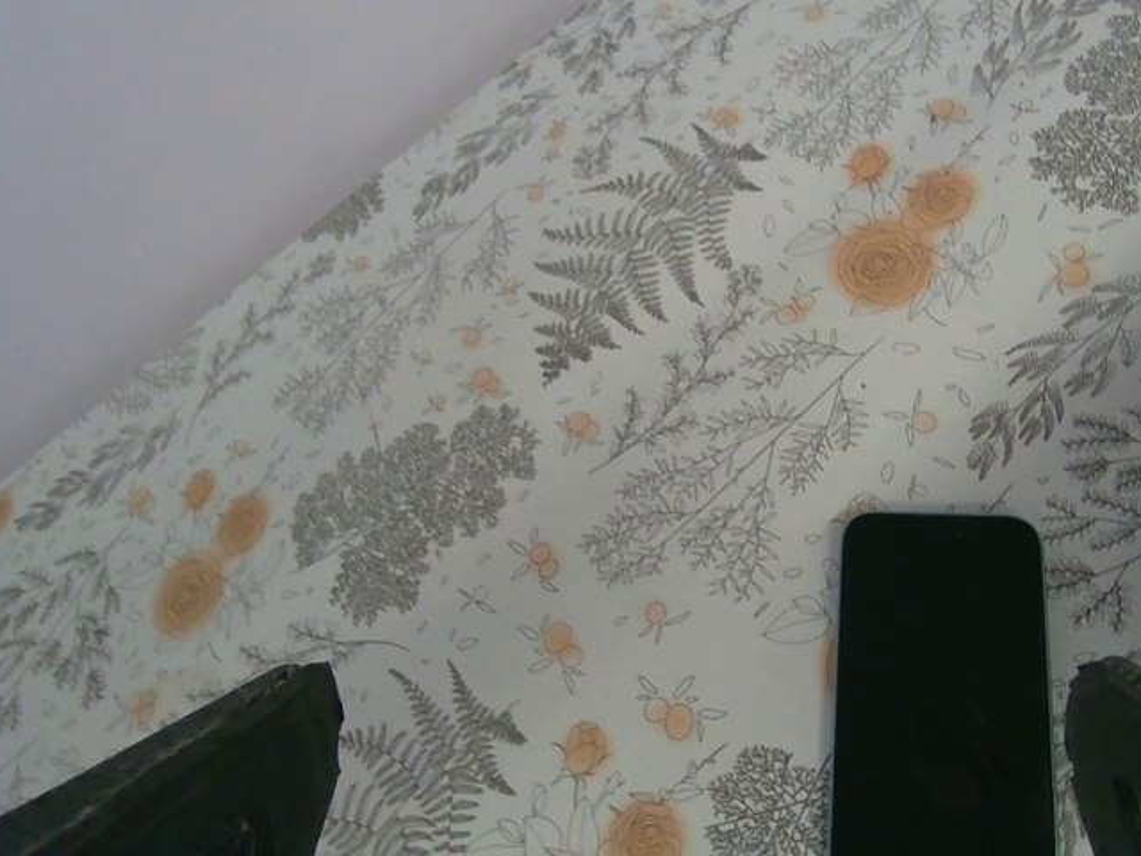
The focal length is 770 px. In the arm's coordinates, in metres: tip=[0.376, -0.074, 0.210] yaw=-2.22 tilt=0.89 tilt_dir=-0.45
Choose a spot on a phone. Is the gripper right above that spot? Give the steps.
Phone: at (940, 708)
Going straight down, the gripper lands at: (840, 748)
Gap right in the picture ≈ 0.035 m
Gap up in the picture ≈ 0.012 m
Picture right, in the arm's axes = (cos(yaw), sin(yaw)) = (cos(-2.22), sin(-2.22)) = (-0.605, -0.797)
Picture up, in the arm's axes = (-sin(yaw), cos(yaw)) = (0.797, -0.605)
Move = gap right × picture right + gap up × picture up = 0.035 × (-0.605, -0.797) + 0.012 × (0.797, -0.605) = (-0.012, -0.035) m
New position = tip + move = (0.376, -0.074) + (-0.012, -0.035) = (0.364, -0.109) m
Distance to move = √((-0.012)² + (-0.035)²) = 0.037 m
Lined up (within 0.02 m)? 0.037 ≥ 0.02, so no
